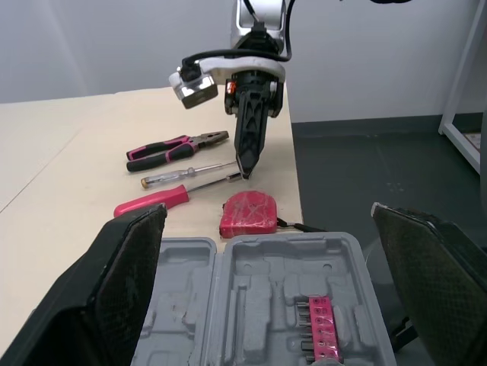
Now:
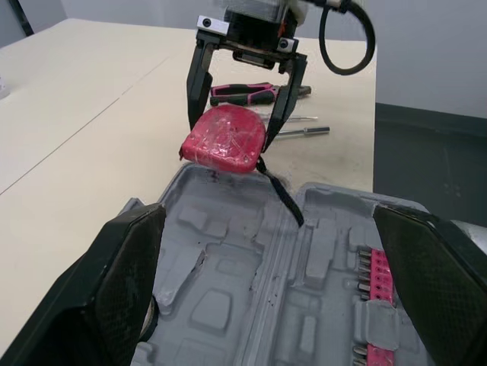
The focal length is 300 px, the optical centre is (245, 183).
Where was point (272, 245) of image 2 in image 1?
[203, 323]
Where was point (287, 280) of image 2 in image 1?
[223, 363]
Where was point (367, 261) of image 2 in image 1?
[307, 313]
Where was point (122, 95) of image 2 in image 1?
[31, 180]
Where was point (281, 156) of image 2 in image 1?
[207, 211]
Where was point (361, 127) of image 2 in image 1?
[282, 162]
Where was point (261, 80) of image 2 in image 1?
[179, 134]
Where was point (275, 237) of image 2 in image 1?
[205, 312]
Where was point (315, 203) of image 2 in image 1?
[245, 258]
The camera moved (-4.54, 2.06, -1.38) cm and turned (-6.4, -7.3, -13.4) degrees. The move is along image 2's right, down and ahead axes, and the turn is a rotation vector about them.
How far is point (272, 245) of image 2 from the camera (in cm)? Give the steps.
Match in image 1: (203, 323)
Lens distortion: small
With the camera's turn undone = (203, 323) rotated by (6.4, 7.3, 13.4) degrees = (216, 274)
Disparity in x = 216 - 272 = -56 px
Pixels from centre = 216 - 245 = -29 px
Depth = (focal length · move right - pixels from centre · move ahead) / disparity = (300 · (-4.54) - (-29) · (-1.38)) / (-56) = (-1362 - 40.02) / (-56) = -1402.02 / (-56) = 25.0 cm
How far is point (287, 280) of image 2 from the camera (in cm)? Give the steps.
Match in image 1: (223, 363)
Lens distortion: small
With the camera's turn undone = (223, 363) rotated by (6.4, 7.3, 13.4) degrees = (226, 314)
Disparity in x = 226 - 287 = -61 px
Pixels from centre = 226 - 245 = -19 px
Depth = (focal length · move right - pixels from centre · move ahead) / disparity = (300 · (-4.54) - (-19) · (-1.38)) / (-61) = (-1362 - 26.22) / (-61) = -1388.22 / (-61) = 22.8 cm
